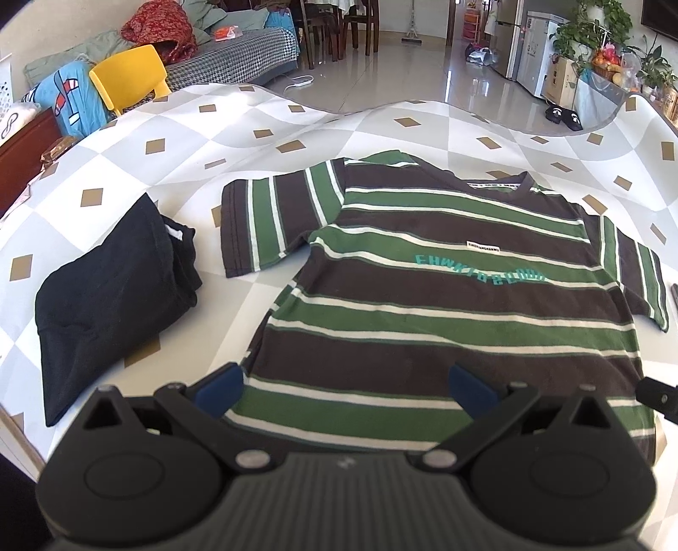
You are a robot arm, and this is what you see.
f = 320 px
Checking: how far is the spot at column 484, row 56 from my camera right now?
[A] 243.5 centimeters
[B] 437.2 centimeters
[A]
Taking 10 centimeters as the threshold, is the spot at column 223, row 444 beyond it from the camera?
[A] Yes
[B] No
[B]
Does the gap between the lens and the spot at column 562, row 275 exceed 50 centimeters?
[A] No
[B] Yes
[A]
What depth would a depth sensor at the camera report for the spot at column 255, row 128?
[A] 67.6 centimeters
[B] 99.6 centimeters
[A]
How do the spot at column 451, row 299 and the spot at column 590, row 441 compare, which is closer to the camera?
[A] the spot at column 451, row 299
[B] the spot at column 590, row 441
[B]
